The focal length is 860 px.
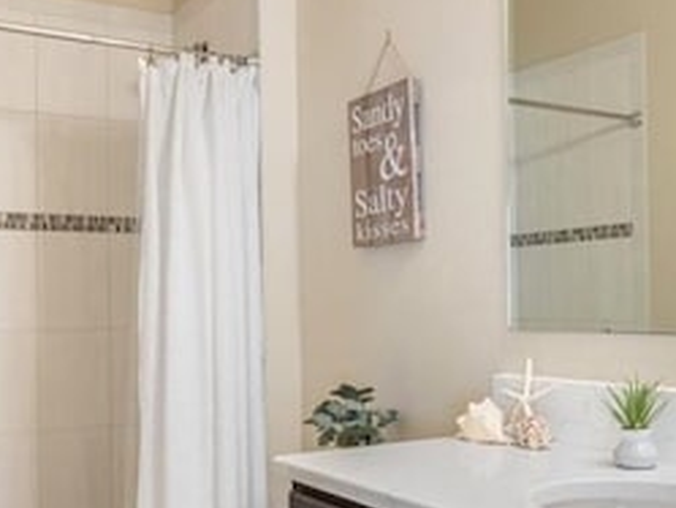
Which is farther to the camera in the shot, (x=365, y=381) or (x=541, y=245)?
(x=365, y=381)

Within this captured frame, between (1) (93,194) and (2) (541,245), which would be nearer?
(2) (541,245)

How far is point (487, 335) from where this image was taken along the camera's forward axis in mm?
1891

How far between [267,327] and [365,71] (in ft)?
2.69

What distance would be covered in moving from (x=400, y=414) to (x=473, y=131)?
0.73 m

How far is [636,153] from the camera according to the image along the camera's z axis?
1.59 meters

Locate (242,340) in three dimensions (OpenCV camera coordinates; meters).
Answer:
(-0.28, 0.26, 2.59)

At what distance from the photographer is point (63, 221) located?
325 centimetres

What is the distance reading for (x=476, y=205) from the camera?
1.92 metres

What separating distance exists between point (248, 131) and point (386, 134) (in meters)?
0.62

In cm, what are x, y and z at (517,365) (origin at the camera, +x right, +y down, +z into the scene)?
(39, 24, 181)

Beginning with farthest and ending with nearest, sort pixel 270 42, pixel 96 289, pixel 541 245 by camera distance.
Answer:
pixel 96 289, pixel 270 42, pixel 541 245

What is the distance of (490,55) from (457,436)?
828mm

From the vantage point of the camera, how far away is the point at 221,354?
255cm

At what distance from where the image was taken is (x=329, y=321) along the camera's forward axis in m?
2.51

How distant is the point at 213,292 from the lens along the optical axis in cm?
256

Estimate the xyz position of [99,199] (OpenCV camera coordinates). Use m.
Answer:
(-0.88, -0.19, 3.31)

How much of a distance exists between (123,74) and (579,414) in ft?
7.81

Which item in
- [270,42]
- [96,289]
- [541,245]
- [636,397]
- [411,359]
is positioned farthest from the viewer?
[96,289]

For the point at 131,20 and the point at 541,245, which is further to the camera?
the point at 131,20

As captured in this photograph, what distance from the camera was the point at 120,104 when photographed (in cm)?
336

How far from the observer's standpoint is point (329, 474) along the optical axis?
1386 mm

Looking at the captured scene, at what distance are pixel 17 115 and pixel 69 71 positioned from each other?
0.25m
